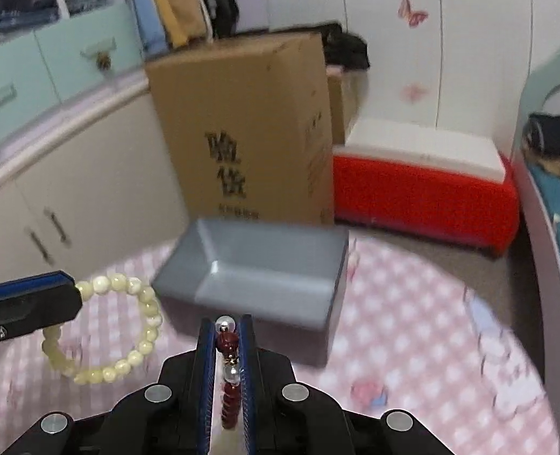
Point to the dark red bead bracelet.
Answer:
(228, 403)

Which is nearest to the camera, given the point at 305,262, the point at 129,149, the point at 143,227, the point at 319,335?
the point at 319,335

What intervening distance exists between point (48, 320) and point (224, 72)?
0.796 metres

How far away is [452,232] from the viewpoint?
1228 millimetres

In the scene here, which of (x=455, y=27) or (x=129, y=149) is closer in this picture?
(x=129, y=149)

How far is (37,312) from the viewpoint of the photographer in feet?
0.346

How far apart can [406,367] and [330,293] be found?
104 millimetres

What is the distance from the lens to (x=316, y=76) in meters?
0.920

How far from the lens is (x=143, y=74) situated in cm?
99.9

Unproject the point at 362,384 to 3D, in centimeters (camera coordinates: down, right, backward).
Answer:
(12.2, 7.0, -23.9)

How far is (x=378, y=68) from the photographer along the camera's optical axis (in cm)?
129.3

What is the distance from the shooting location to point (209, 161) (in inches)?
39.64

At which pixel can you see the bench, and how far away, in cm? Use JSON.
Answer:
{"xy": [427, 197], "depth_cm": 118.6}

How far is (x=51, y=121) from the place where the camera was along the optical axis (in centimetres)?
73.6

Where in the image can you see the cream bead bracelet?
(121, 322)

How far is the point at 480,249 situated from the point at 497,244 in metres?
0.120

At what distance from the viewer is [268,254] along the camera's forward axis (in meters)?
0.321

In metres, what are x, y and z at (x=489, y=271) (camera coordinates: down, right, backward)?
(0.162, 0.884, -1.178)

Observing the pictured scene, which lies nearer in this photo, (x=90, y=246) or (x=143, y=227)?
(x=90, y=246)

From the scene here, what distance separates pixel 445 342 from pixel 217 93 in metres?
0.797
